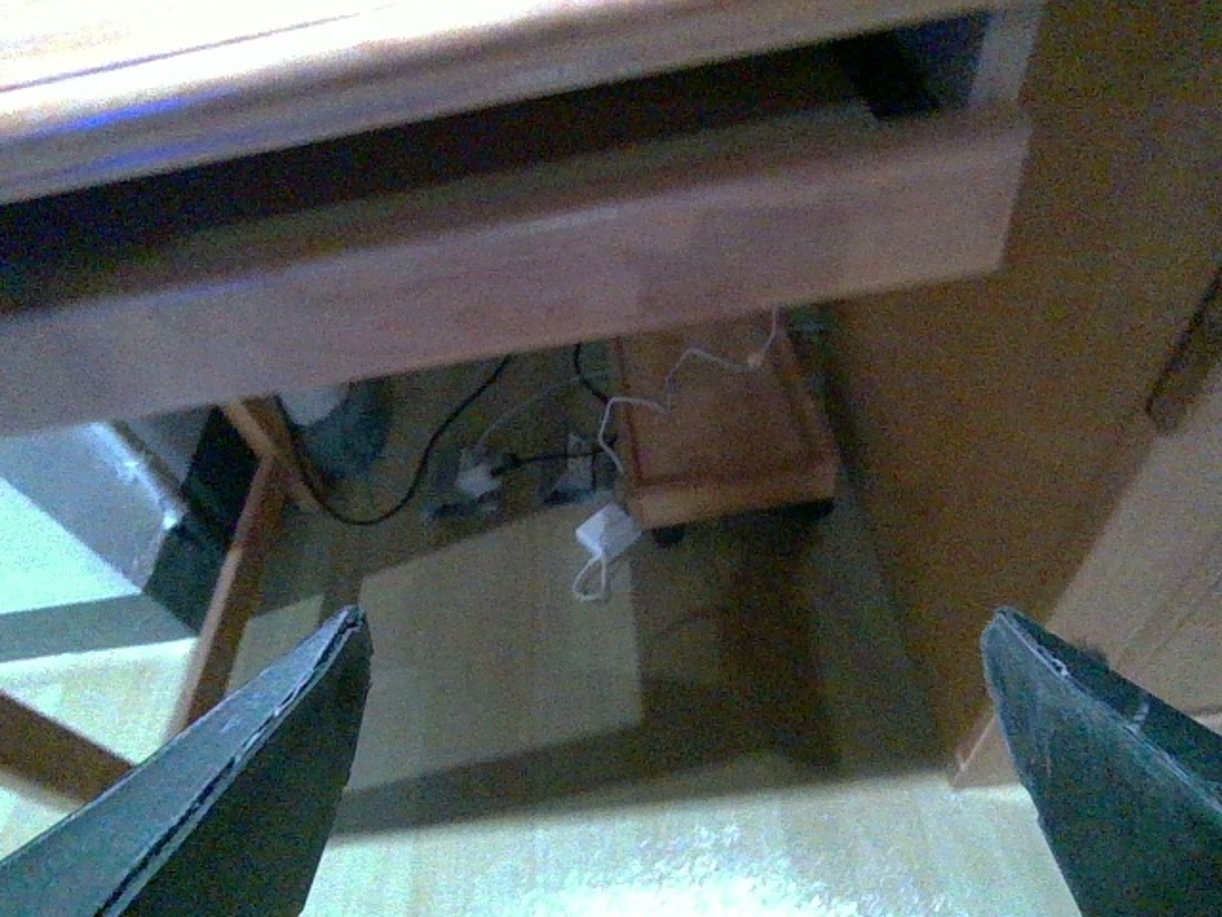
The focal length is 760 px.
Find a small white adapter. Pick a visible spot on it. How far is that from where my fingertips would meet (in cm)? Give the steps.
Where the fingertips would meet: pixel (671, 638), depth ≈ 10.0 cm
Small white adapter: pixel (608, 533), depth ≈ 106.1 cm
Forward = object depth - fingertip depth = 106.1 - 10.0 = 96.1 cm
Right of the fingertips ≈ -1.3 cm
Down from the fingertips ≈ 7.0 cm
Total distance = sqrt(forward^2 + right^2 + down^2) = sqrt(96.1^2 + (-1.3)^2 + 7.0^2) = 96.4 cm
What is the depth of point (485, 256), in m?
0.24
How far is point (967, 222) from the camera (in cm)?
24.2
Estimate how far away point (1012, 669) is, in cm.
9.5
